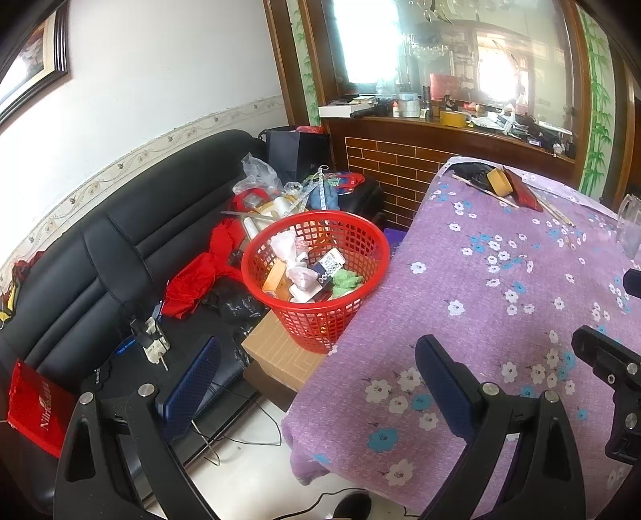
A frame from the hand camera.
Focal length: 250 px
[request] How far back from the lens is the spot at (459, 407)?
[reply] 6.3cm.
[request] how far between the spot at (111, 235) and the spot at (359, 236)
[reply] 95.1cm.
[request] Checking: how far is the spot at (387, 97) from my camera right now?
[reply] 91.3cm.
